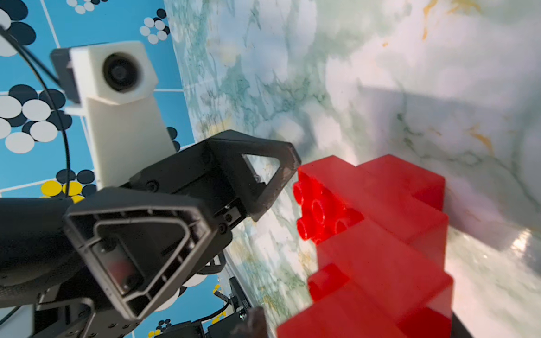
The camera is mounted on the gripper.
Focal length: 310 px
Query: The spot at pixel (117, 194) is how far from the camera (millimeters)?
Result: 179mm
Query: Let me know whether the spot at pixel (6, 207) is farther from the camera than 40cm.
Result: No
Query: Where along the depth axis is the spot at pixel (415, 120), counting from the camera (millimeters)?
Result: 110mm
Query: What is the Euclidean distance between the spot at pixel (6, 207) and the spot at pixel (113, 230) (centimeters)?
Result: 11.0cm
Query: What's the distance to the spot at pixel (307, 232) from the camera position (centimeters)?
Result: 12.8cm
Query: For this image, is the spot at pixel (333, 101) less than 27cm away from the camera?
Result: Yes
